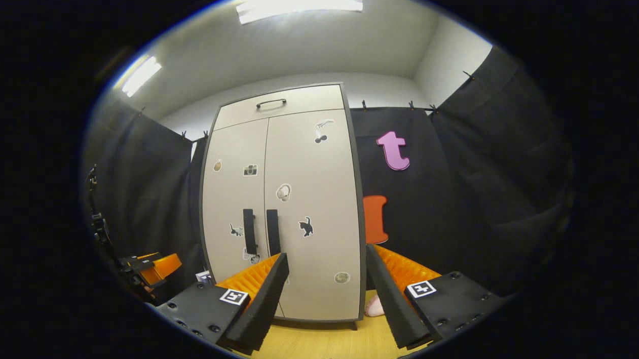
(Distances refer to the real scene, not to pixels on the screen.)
How far is the point at [240, 216] away from the point at [306, 162]?

Roughly 27.7 centimeters.

Compared with the point at [397, 85], is the point at [315, 126] closer to the camera? Yes or no?

Yes.

Looking at this photo, would you say the point at [354, 65] is nearer to the camera than the point at [240, 216]? Yes or no?

No.

How far into the scene is the point at [306, 162], counting from the camera?

Roughly 45.0 centimeters.

Please determine how far apart the point at [397, 85] and the point at [354, 65] are.

Roughly 55.3 centimeters.

